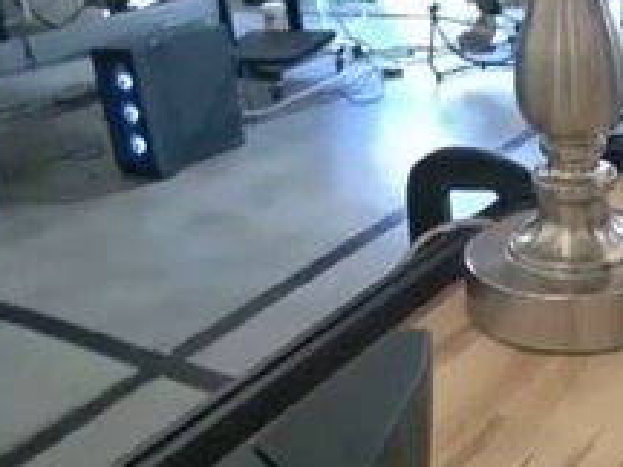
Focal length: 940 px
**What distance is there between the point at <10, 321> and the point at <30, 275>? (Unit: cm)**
31 centimeters

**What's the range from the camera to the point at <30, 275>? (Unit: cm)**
287 centimeters

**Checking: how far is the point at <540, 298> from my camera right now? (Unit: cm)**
47 centimeters

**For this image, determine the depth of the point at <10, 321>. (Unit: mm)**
2587 millimeters

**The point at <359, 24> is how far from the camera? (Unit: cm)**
501 centimeters

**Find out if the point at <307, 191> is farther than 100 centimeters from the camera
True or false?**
true

